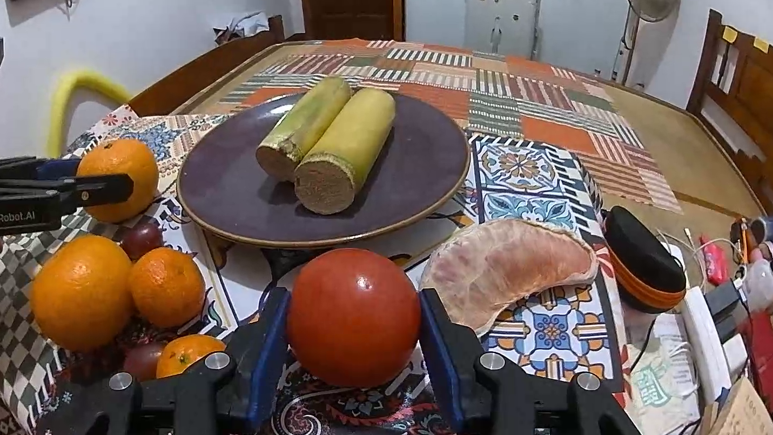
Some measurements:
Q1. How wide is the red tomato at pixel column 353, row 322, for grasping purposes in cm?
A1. 4.1

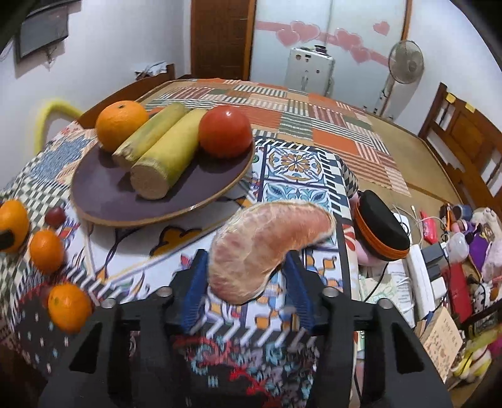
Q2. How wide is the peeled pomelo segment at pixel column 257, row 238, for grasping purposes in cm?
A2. 4.3

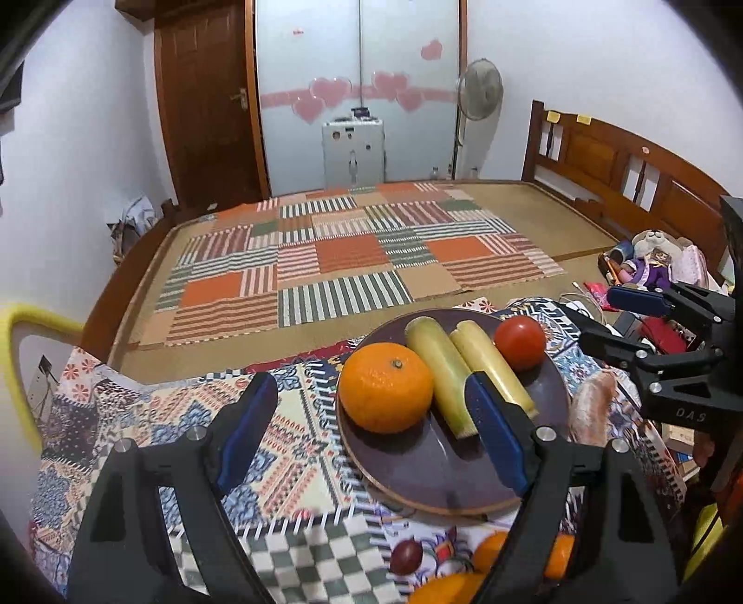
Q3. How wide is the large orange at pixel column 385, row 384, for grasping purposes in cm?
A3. 6.4

